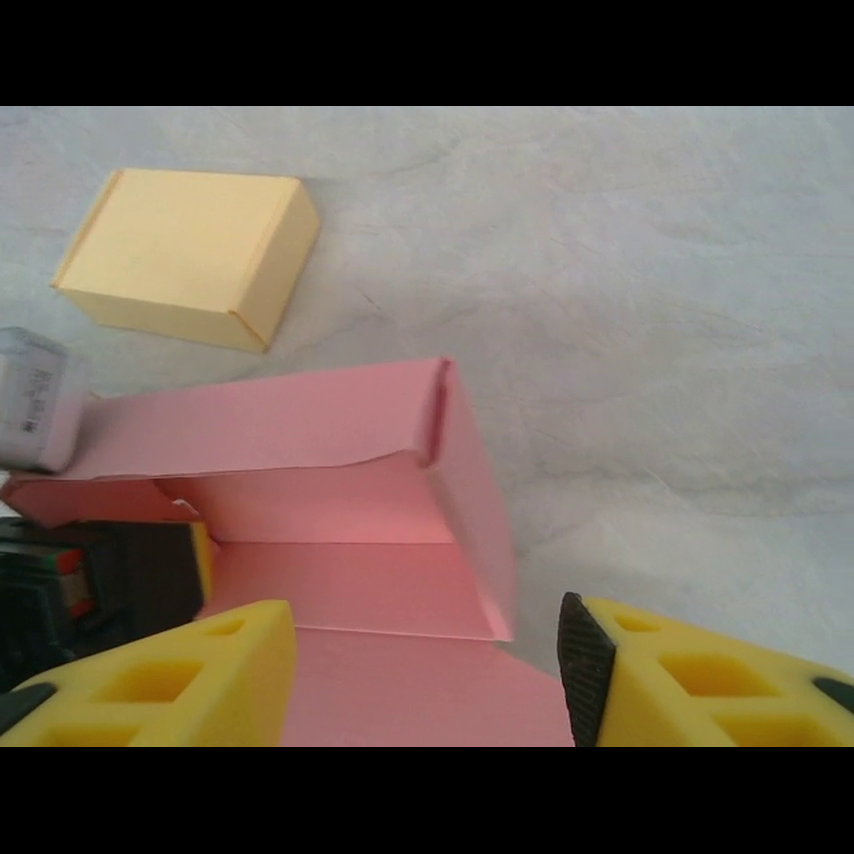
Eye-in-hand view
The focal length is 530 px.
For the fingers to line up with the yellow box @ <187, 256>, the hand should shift 15 cm left.
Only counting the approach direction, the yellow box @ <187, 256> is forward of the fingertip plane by 27 cm.
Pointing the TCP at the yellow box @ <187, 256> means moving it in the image up.
